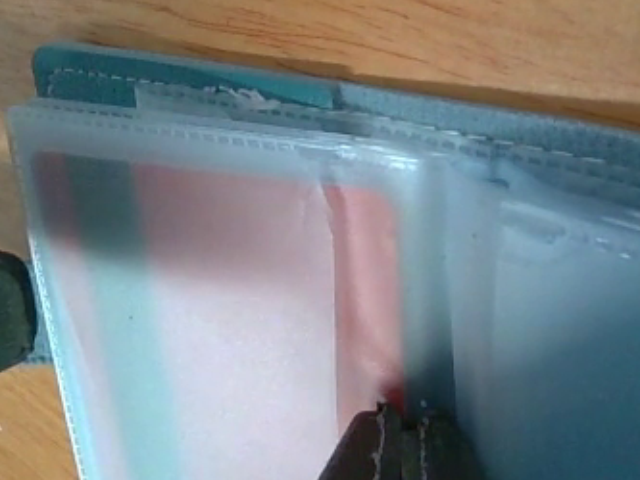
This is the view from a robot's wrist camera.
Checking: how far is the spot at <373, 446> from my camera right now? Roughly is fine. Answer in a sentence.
The range from the camera to the spot at <373, 446> is 3 inches.
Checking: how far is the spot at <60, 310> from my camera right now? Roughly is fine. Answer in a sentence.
The range from the camera to the spot at <60, 310> is 5 inches.
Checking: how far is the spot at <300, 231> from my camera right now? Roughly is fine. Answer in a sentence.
The range from the camera to the spot at <300, 231> is 4 inches.
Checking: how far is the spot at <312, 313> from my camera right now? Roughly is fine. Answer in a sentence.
The range from the camera to the spot at <312, 313> is 4 inches.
